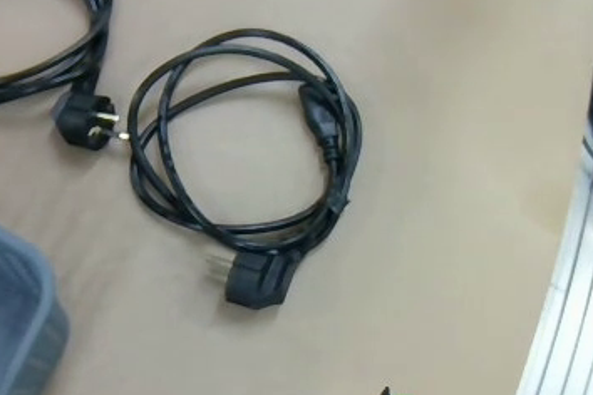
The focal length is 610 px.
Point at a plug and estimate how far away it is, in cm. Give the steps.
Location: (87, 117)
Edges: (78, 147), (90, 94)
Size in pixels = √((90 - 78)² + (147 - 94)²) = 54 px
Real size ≈ 3.6 cm
Depth = focal length × real size / size in pixels = 610 × 3.6 / 54 = 40.7 cm
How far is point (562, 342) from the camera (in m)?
0.562
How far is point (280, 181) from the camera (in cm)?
41.2
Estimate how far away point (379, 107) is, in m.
0.431
